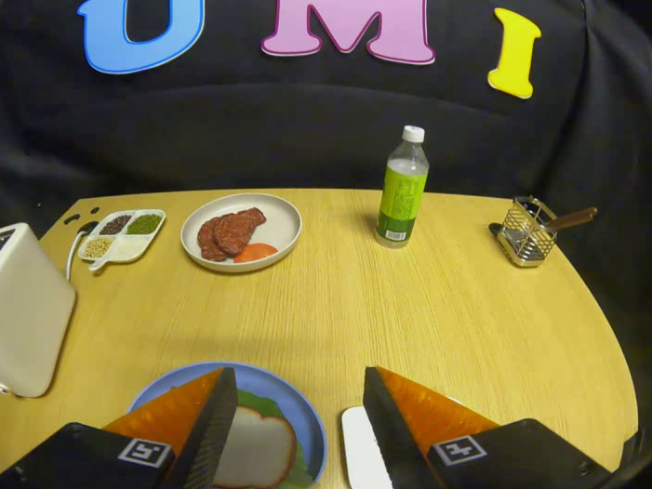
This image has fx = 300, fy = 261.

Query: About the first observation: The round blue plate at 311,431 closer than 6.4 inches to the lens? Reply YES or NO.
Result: NO
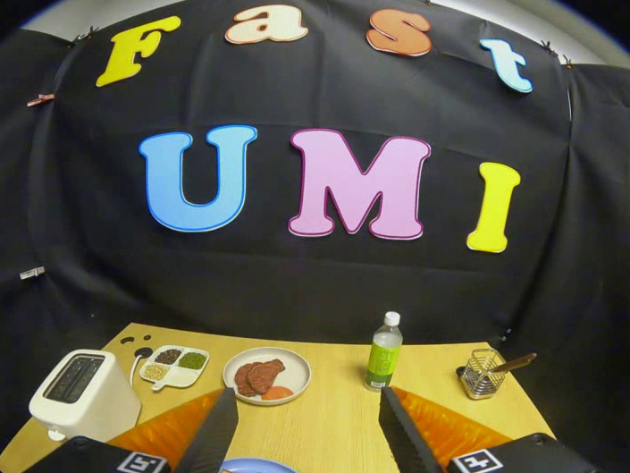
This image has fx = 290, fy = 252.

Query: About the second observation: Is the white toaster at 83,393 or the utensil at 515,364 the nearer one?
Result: the white toaster
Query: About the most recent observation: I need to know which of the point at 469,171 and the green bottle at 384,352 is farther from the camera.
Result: the point at 469,171
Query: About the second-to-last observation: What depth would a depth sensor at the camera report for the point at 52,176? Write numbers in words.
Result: twenty-three inches
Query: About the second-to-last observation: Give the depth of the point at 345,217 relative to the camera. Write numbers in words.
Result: twenty-two inches
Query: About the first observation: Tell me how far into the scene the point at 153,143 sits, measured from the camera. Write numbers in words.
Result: twenty-three inches
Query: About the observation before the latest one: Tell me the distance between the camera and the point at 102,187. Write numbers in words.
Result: twenty-five inches
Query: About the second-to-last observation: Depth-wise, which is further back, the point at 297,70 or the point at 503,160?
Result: the point at 503,160
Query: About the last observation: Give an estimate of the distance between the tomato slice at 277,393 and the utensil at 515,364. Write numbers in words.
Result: twenty-two inches
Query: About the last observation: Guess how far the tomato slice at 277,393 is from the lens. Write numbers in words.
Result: twenty-one inches
